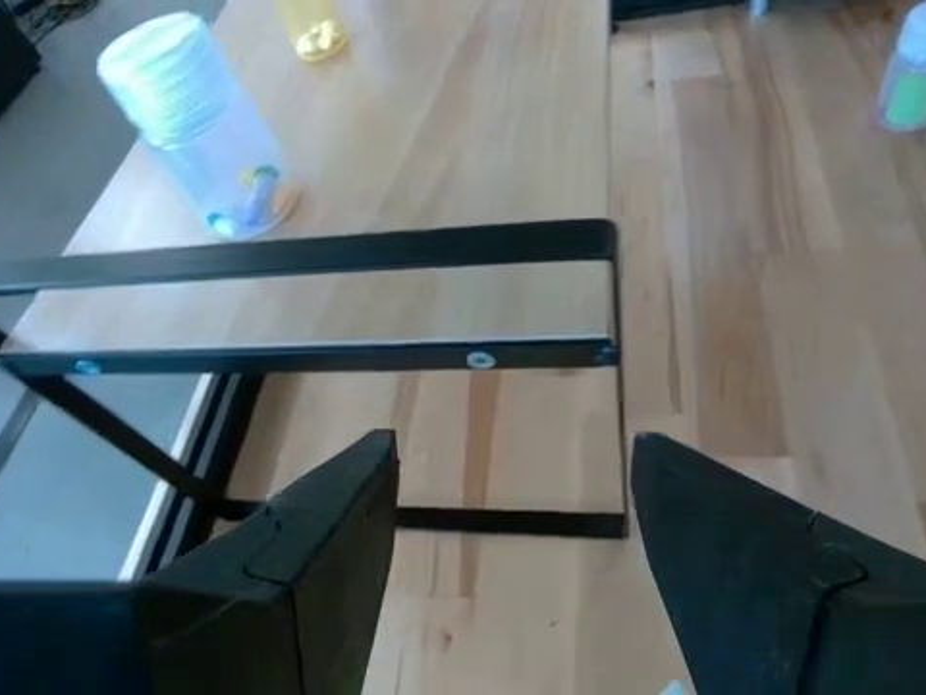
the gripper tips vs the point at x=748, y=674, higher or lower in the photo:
higher
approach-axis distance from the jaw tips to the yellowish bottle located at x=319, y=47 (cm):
19.2
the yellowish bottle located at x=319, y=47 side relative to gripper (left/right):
left
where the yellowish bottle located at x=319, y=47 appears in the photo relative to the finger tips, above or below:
above
